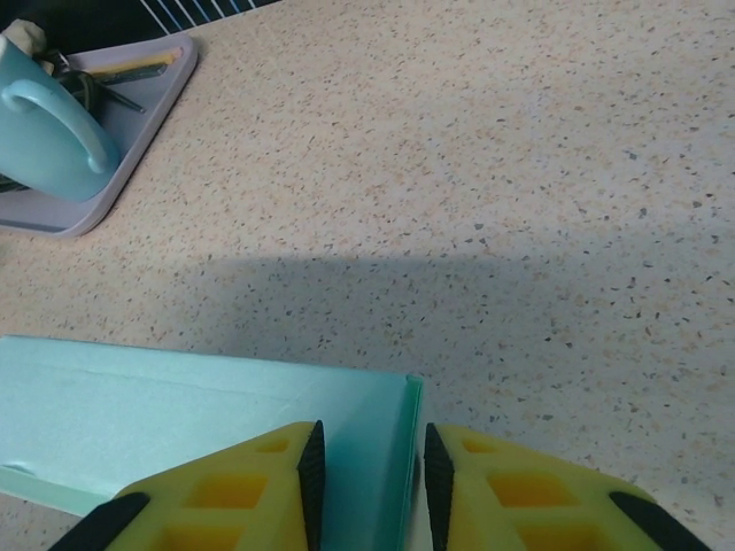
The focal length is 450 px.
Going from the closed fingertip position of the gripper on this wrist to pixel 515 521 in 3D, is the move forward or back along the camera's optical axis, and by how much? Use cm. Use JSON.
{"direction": "back", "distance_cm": 3.6}

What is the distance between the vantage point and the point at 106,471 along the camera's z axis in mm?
112

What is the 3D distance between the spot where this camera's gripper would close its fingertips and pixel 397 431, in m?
0.007

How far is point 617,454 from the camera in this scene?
0.531 feet

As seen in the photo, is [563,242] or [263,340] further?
[263,340]

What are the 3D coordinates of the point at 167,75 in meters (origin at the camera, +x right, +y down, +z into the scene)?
(-0.190, -0.192, 0.418)

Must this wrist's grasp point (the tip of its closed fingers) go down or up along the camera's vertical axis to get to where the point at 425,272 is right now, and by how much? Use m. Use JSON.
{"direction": "up", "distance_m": 0.038}

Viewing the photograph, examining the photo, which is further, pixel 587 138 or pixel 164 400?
pixel 587 138

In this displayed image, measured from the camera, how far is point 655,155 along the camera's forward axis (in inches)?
8.15

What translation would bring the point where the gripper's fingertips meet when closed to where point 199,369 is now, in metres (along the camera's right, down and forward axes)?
(-0.048, -0.010, 0.031)

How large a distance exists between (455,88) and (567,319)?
0.162m

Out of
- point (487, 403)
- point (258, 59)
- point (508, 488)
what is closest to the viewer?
point (508, 488)

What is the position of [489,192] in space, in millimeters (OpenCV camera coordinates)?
(62, -45, 232)

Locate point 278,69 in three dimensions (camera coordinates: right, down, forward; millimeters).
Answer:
(-72, -168, 357)

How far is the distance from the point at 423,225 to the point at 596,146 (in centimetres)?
9.3

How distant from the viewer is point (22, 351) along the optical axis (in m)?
0.148

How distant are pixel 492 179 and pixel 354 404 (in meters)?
0.168

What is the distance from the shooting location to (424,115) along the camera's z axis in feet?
0.900

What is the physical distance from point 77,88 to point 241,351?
0.363 metres

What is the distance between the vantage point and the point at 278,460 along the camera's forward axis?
7.3cm

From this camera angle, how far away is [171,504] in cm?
6.0

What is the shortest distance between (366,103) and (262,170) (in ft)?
0.275

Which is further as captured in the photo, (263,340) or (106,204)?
(106,204)

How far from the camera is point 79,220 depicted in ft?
1.114

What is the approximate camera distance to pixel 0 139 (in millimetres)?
301

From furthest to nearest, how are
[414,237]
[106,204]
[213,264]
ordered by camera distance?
[106,204] → [213,264] → [414,237]

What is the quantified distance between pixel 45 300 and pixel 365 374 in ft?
1.096
